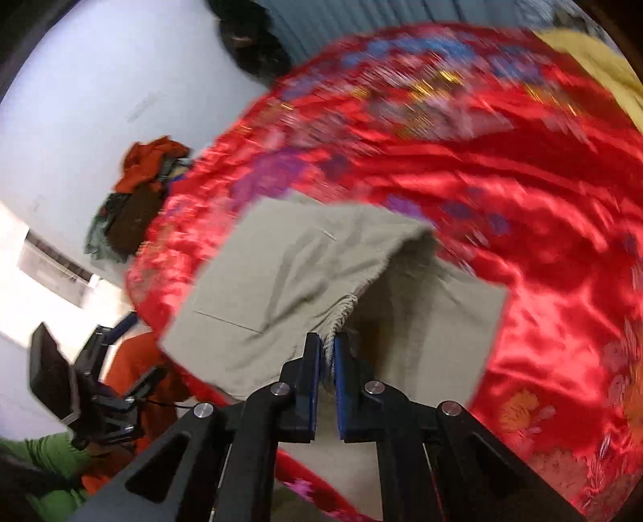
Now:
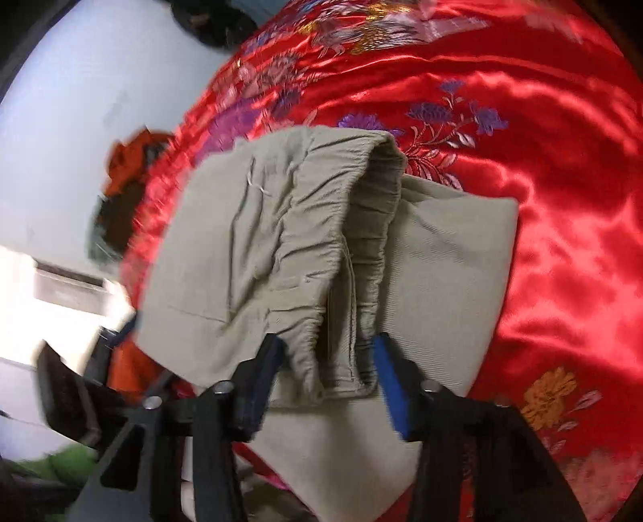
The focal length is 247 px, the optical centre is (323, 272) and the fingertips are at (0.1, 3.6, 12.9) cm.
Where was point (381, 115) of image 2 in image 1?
[421, 204]
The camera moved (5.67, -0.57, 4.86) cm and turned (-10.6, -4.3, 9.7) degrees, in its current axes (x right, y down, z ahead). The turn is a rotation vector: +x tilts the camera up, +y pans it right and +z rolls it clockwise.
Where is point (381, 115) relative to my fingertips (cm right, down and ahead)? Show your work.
Same point in image 1: (421, 204)
Lens distortion: significant, but it mostly cancels in the depth
With the camera's turn undone = (421, 204) rotated by (10.6, 4.3, -9.7) degrees = (433, 129)
Shift in x = 433 - 381 = 52 px
Pixels from centre = 433 - 323 = 110 px
Depth = (focal length * move right - pixels from centre * move ahead) / shift = (247 * 5.67 - 110 * 4.86) / 52 = (1400.49 - 534.6) / 52 = 865.89 / 52 = 16.7 cm
Right of the camera ≈ 4.7 cm
Down from the camera ≈ -12.8 cm
Offset = (right, down, depth) - fingertips = (4.7, -12.8, 16.7) - (0.1, 3.6, 12.9) = (4.6, -16.4, 3.8) cm
Between the fingers? no
